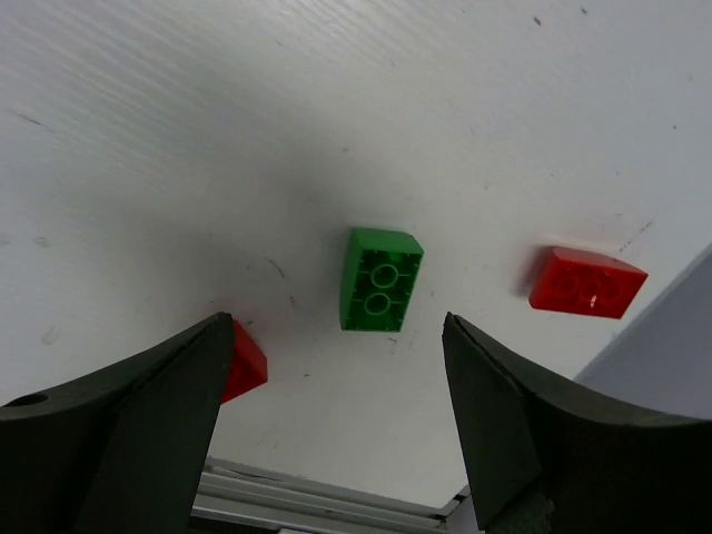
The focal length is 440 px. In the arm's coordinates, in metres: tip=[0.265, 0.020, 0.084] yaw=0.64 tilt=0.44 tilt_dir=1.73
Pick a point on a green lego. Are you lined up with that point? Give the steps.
Green lego: at (384, 258)
Going straight down, the gripper lands at: (311, 235)
Offset right in the image ~ 0.032 m
Offset up in the image ~ -0.006 m
Image right, in the arm's axes = (cos(yaw), sin(yaw)) = (cos(0.64), sin(0.64)) = (0.802, 0.597)
Image up, in the arm's axes = (-sin(yaw), cos(yaw)) = (-0.597, 0.802)
Move = offset right * image right + offset up * image up = 0.032 * (0.802, 0.597) + (-0.006) * (-0.597, 0.802) = (0.029, 0.014) m
New position = tip + move = (0.265, 0.020) + (0.029, 0.014) = (0.294, 0.034) m
Distance to move = sqrt(0.029**2 + 0.014**2) = 0.032 m
Lined up (within 0.02 m)? 0.032 >= 0.02, so no
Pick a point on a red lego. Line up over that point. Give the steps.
Red lego: at (582, 283)
Going straight down, the gripper lands at: (311, 235)
Offset right in the image ~ 0.145 m
Offset up in the image ~ -0.032 m
Image right, in the arm's axes = (cos(yaw), sin(yaw)) = (cos(0.64), sin(0.64)) = (0.802, 0.597)
Image up, in the arm's axes = (-sin(yaw), cos(yaw)) = (-0.597, 0.802)
Move = offset right * image right + offset up * image up = 0.145 * (0.802, 0.597) + (-0.032) * (-0.597, 0.802) = (0.135, 0.061) m
New position = tip + move = (0.265, 0.020) + (0.135, 0.061) = (0.400, 0.081) m
Distance to move = sqrt(0.135**2 + 0.061**2) = 0.148 m
Lined up already (within 0.02 m)? 0.148 >= 0.02, so no
